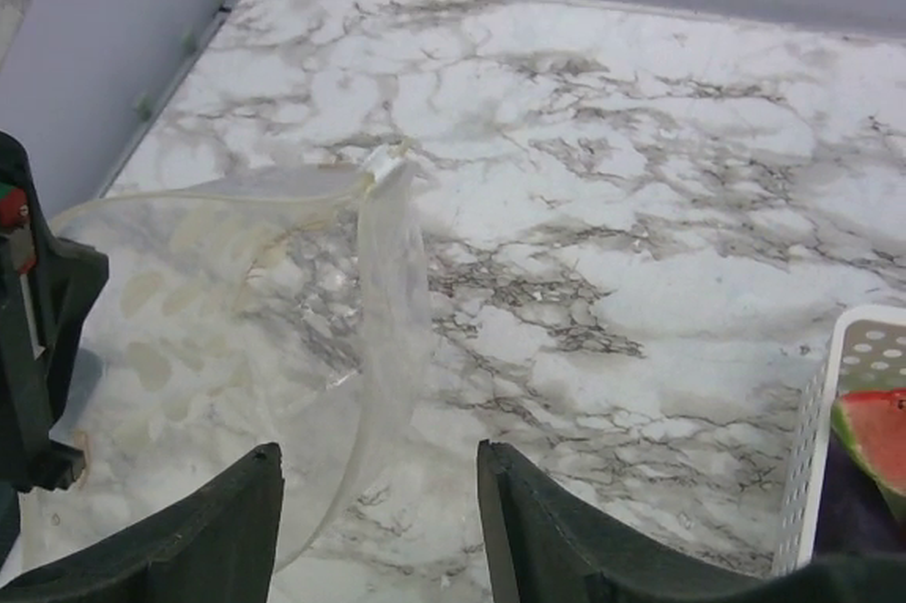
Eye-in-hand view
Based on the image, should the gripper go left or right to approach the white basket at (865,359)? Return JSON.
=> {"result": "right"}
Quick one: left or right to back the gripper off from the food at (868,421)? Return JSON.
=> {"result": "left"}
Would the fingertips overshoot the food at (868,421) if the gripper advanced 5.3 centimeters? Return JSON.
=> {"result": false}
